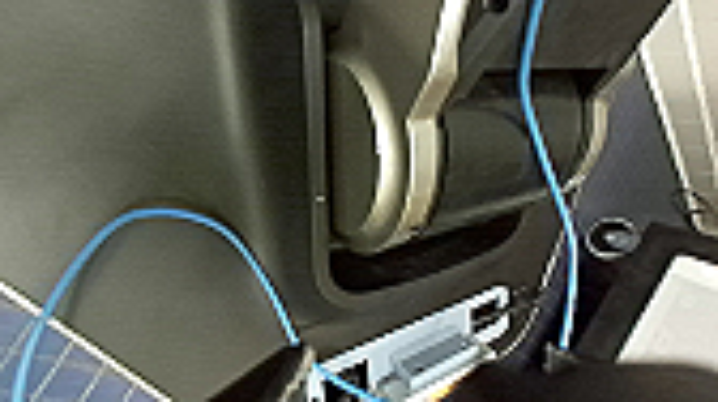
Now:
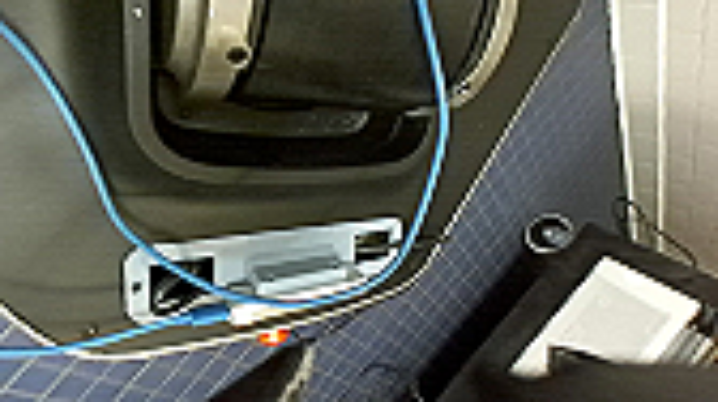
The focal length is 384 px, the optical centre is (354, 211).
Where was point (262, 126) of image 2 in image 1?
hidden
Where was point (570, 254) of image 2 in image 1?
[639, 257]
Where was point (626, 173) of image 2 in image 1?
[675, 160]
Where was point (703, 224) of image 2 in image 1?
out of view
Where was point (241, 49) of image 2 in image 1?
[417, 221]
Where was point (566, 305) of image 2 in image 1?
[647, 311]
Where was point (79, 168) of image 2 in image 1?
[270, 316]
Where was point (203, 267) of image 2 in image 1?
[359, 369]
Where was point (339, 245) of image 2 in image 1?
[459, 323]
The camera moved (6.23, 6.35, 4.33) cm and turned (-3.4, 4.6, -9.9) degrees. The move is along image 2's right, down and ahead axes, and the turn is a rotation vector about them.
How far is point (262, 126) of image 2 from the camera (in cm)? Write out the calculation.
Match in image 1: hidden, so can't triangulate
Estimated depth ≈ 28.9 cm
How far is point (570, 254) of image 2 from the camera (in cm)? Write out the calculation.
Match in image 1: (639, 257)
Lens distortion: small
Corrected for the turn = (639, 257) rotated by (3.4, -4.6, 9.9) degrees = (582, 275)
Parallax in y = 275 - 254 = 21 px
Pixels from centre = 275 - 211 = 64 px
Depth = (focal length × move down - pixels from centre × move ahead) / parallax = (384 × 6.35 - 64 × 4.33) / 21 = (2438.4 - 277.12) / 21 = 2161.28 / 21 = 102.9 cm
